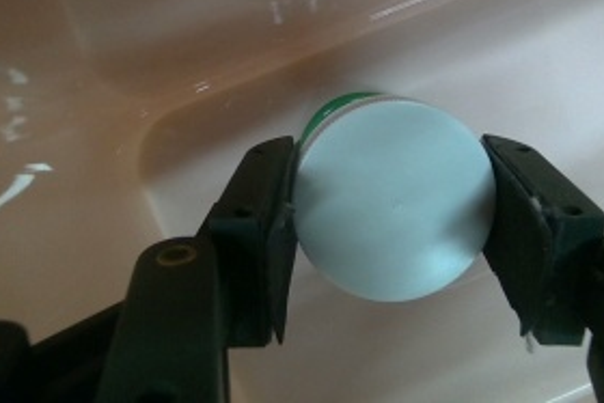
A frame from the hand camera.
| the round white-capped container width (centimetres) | 4.0 |
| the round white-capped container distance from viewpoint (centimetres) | 9.1 |
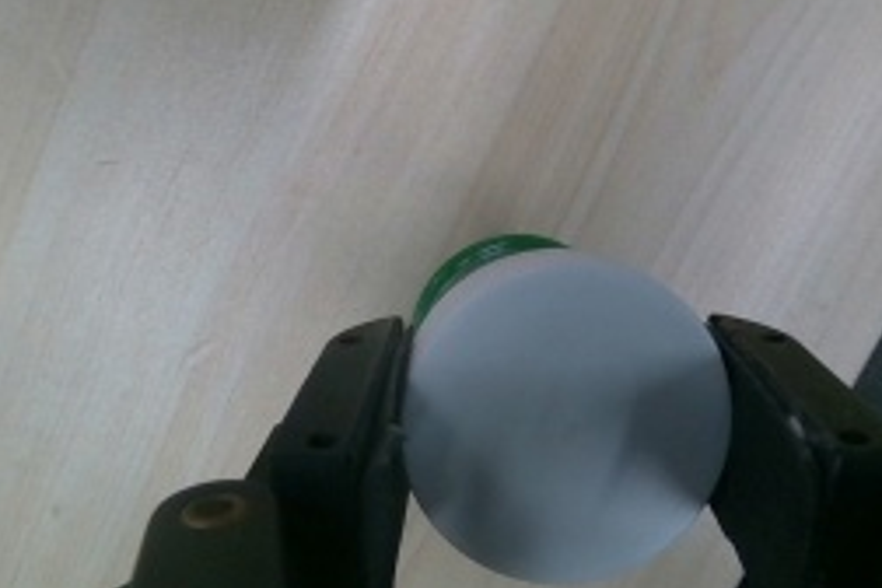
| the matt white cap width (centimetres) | 4.0 |
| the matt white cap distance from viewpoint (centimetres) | 9.1 |
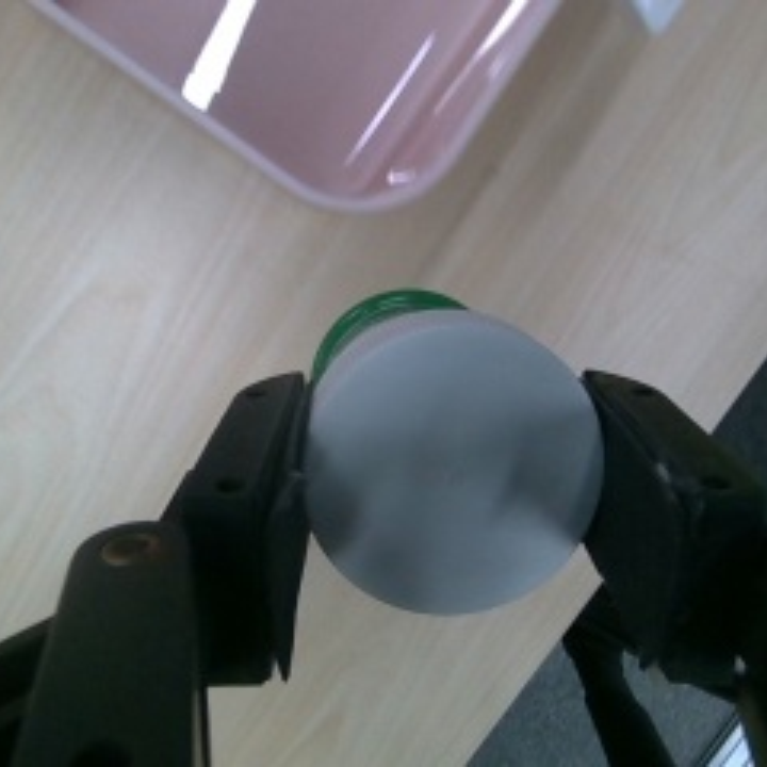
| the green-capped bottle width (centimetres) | 4.0 |
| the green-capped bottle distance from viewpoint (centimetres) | 9.2 |
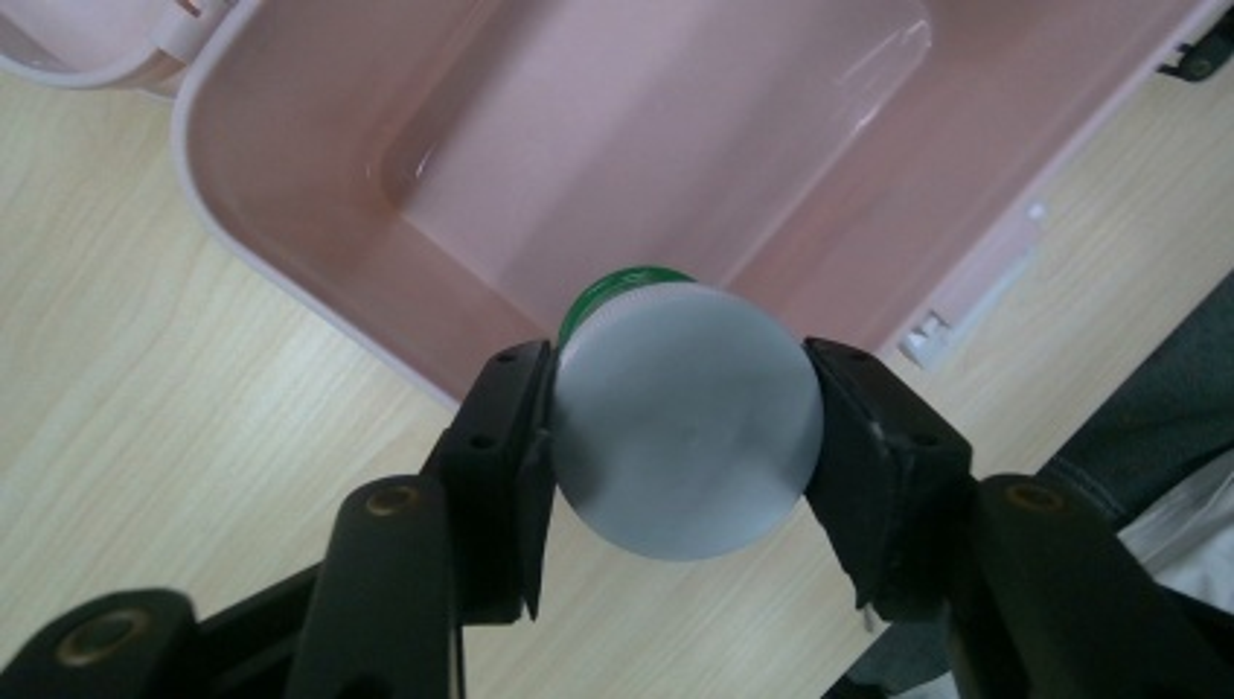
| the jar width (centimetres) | 4.0 |
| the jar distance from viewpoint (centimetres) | 9.1 |
